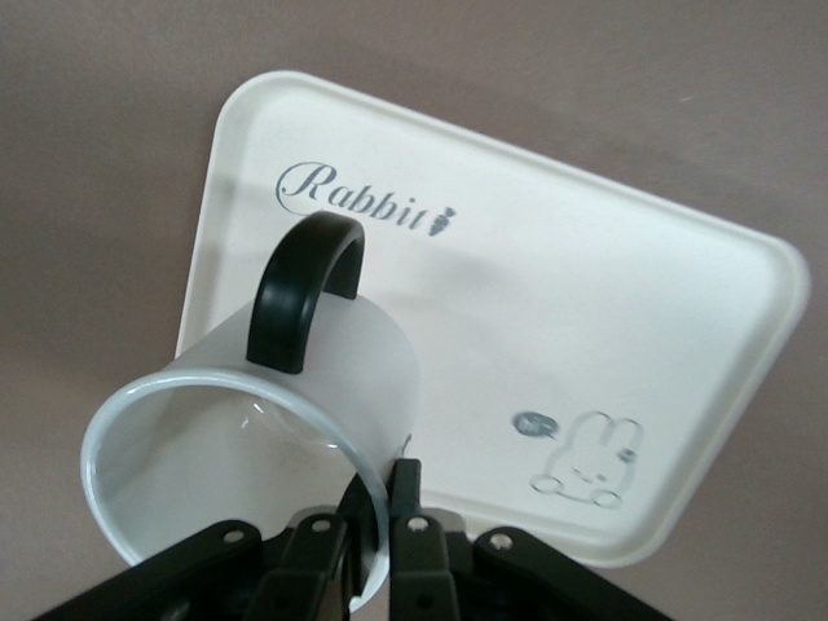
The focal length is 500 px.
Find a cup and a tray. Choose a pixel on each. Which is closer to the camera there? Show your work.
Cup: pixel (254, 430), depth ≈ 21.0 cm
Tray: pixel (597, 324), depth ≈ 27.0 cm
Comparison: 21.0 < 27.0
Closer to the camera: cup
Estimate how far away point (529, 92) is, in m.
0.23
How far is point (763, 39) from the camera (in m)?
0.23
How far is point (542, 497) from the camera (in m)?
0.31
